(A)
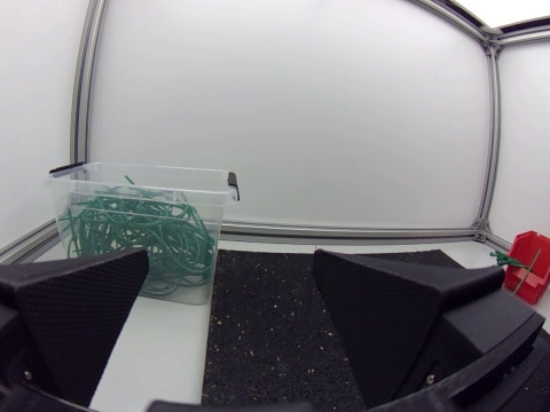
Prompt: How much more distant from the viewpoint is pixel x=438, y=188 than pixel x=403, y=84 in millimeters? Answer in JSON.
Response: {"answer_mm": 112}

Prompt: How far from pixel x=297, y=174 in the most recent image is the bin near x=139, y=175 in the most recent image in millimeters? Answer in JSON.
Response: {"answer_mm": 368}

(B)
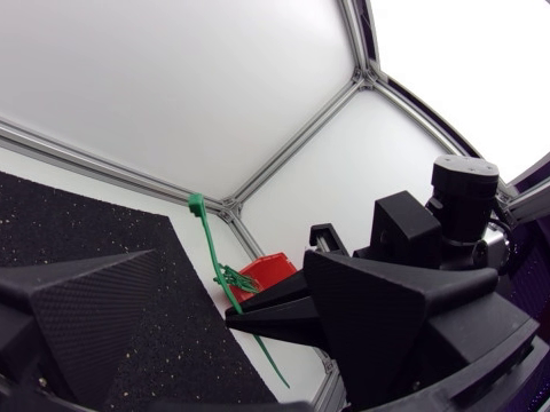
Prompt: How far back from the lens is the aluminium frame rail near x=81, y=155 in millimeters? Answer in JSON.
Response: {"answer_mm": 422}

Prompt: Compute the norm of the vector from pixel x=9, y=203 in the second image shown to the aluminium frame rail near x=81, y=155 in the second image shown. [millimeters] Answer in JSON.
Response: {"answer_mm": 227}

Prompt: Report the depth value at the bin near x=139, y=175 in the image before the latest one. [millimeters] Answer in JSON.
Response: {"answer_mm": 430}

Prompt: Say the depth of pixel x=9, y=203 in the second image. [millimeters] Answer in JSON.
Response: {"answer_mm": 224}

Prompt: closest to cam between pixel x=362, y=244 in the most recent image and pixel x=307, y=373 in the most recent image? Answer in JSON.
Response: {"answer": "pixel x=307, y=373 in the most recent image"}

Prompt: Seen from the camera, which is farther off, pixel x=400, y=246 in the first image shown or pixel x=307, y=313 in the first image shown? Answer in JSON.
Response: {"answer": "pixel x=400, y=246 in the first image shown"}

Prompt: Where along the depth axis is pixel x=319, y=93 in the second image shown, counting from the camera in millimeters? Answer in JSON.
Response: {"answer_mm": 825}

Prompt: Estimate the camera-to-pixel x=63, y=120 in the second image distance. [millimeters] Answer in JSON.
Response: {"answer_mm": 362}

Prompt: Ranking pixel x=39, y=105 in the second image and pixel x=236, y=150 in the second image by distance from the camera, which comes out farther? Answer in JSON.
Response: {"answer": "pixel x=236, y=150 in the second image"}

